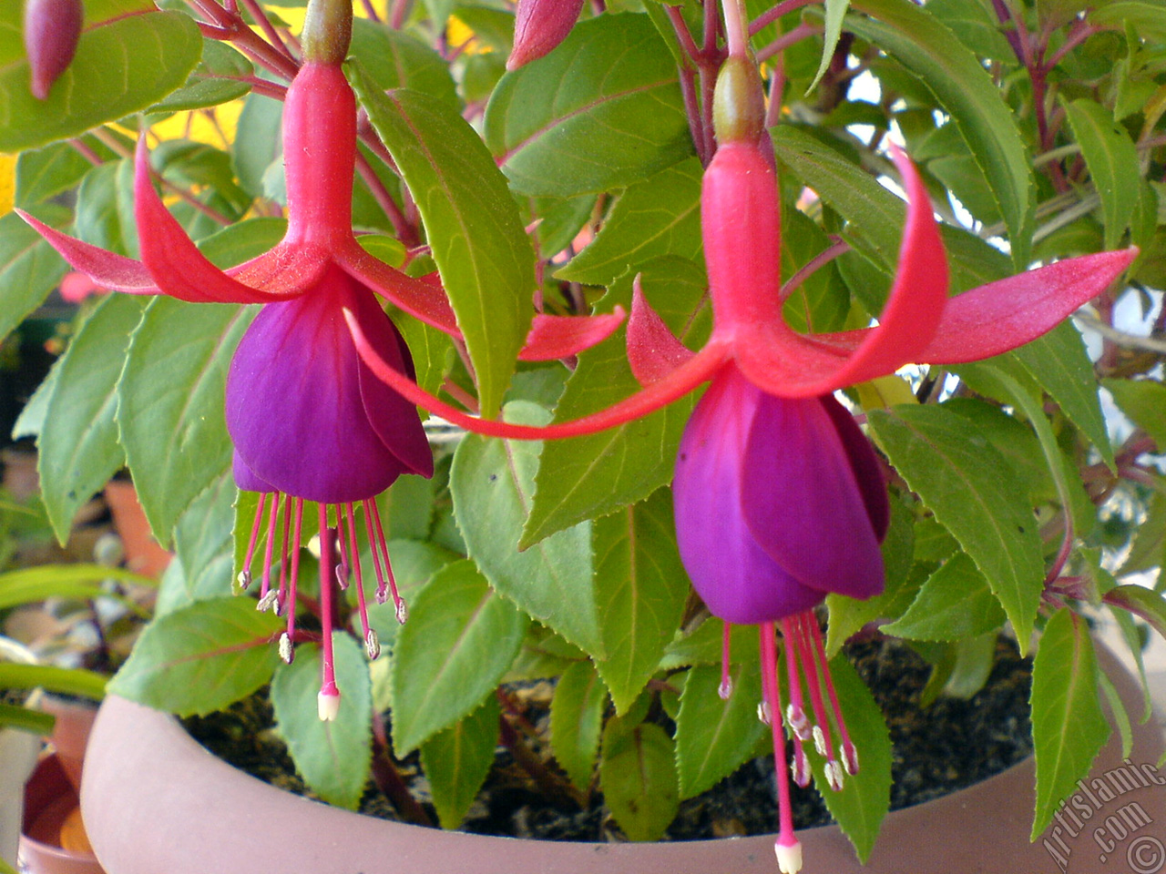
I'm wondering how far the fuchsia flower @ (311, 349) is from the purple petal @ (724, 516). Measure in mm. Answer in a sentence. The segment joining the purple petal @ (724, 516) and the fuchsia flower @ (311, 349) has a length of 62 millimeters.
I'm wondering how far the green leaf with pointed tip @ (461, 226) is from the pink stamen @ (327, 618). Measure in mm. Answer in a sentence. The segment joining the pink stamen @ (327, 618) and the green leaf with pointed tip @ (461, 226) has a length of 77 millimeters.
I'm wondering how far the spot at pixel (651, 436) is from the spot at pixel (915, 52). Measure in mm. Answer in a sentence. The segment joining the spot at pixel (915, 52) and the spot at pixel (651, 436) has a length of 83 millimeters.
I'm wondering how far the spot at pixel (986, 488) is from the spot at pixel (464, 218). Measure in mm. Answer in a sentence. The segment joining the spot at pixel (464, 218) and the spot at pixel (986, 488) has a length of 122 millimeters.
